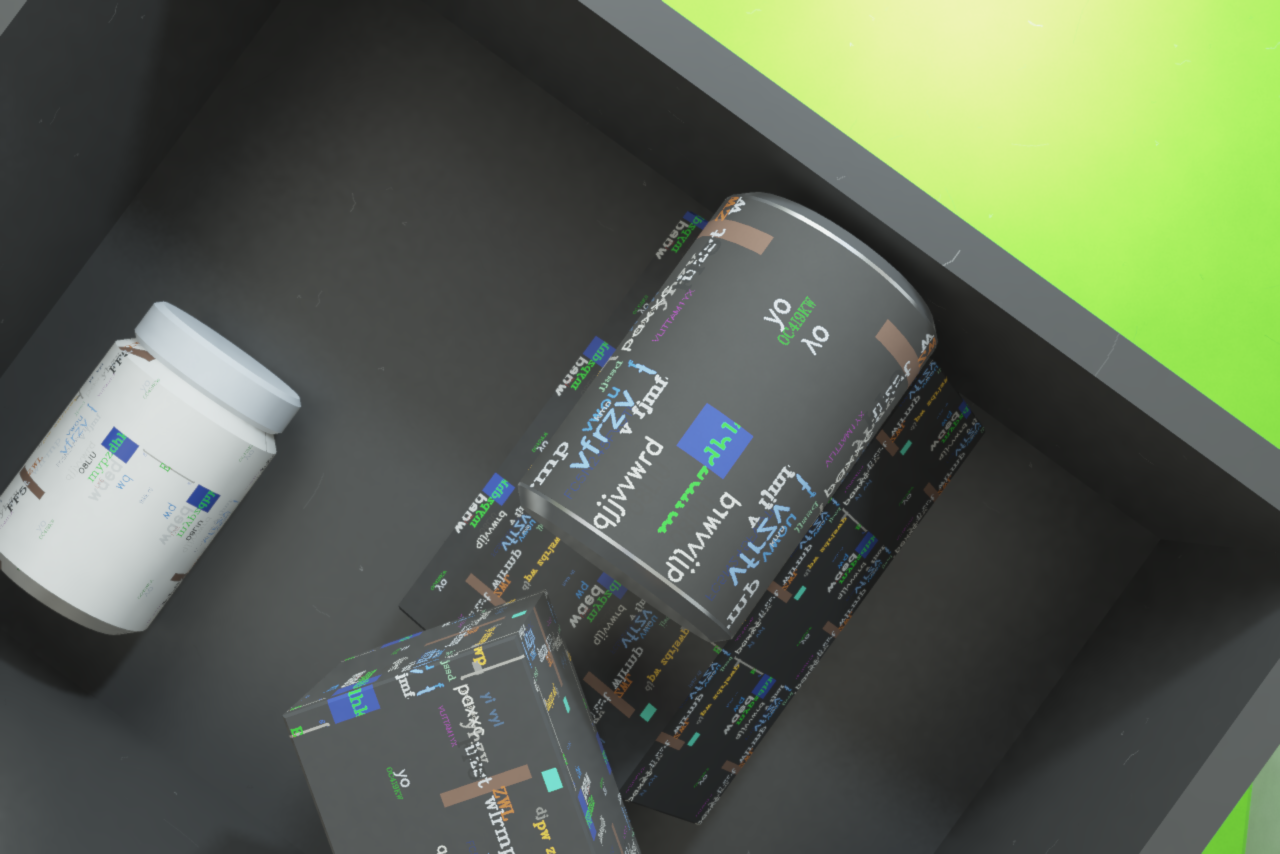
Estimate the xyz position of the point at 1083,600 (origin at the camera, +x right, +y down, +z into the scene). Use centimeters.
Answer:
(16.0, 6.3, 62.9)

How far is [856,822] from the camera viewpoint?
626 millimetres

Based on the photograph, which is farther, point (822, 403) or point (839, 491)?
point (839, 491)

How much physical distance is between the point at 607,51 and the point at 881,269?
105 mm

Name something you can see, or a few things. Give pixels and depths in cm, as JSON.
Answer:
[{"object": "jar", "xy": [141, 472], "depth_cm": 56.5}]

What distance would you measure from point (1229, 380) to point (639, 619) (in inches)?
9.85

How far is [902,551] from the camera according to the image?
0.629 metres

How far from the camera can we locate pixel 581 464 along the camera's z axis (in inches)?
18.29

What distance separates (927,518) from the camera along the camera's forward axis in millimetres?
629

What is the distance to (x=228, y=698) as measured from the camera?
2.058 ft

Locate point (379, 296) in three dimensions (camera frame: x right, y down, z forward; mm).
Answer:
(-95, -47, 632)

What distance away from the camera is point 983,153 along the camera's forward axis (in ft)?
2.090

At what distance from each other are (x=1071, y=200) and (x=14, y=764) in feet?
1.338

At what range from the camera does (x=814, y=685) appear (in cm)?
62.8

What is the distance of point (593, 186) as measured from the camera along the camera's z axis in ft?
2.076

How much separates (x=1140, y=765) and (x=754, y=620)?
11.9 centimetres

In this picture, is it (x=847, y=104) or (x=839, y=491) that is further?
(x=847, y=104)

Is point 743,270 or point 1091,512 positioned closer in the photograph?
point 743,270
